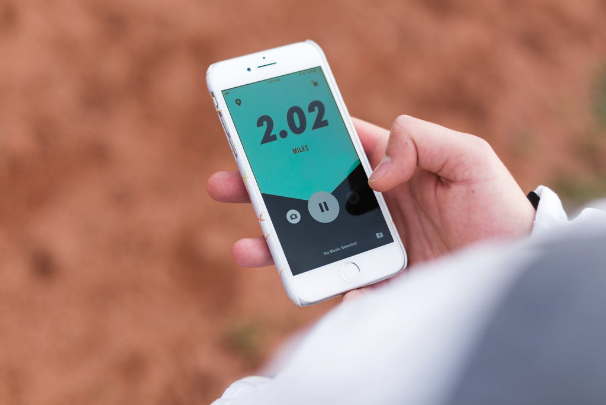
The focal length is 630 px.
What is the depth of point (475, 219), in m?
0.306
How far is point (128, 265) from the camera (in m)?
0.456
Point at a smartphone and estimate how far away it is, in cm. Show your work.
Location: (305, 171)
Opposite edges: (255, 54), (354, 287)
Apparent span = √((354 − 255)² + (287 − 54)²) = 253 px
Physical span ≈ 13.2 cm
Distance from the camera = focal length × physical span ÷ apparent span = 630 × 13.2 ÷ 253 = 32.9 cm
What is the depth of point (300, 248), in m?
0.318
